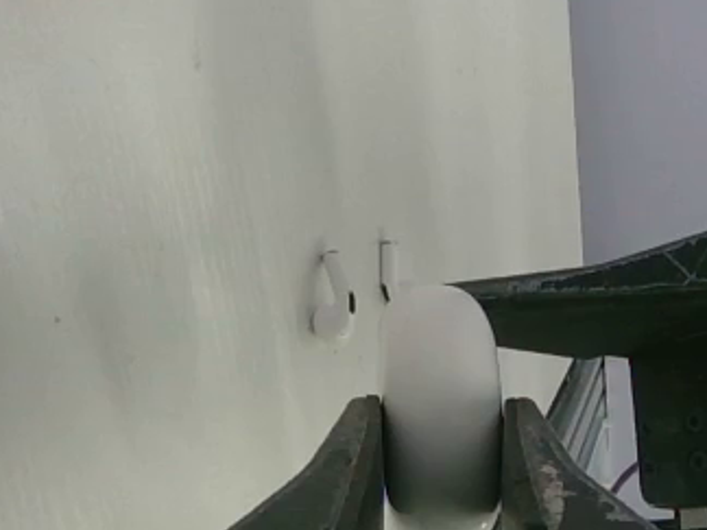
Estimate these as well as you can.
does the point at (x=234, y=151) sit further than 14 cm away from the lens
Yes

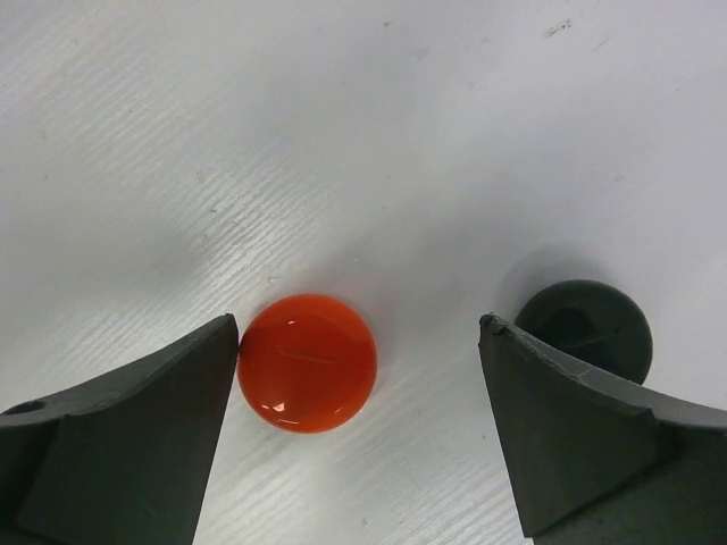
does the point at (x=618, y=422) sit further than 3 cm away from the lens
Yes

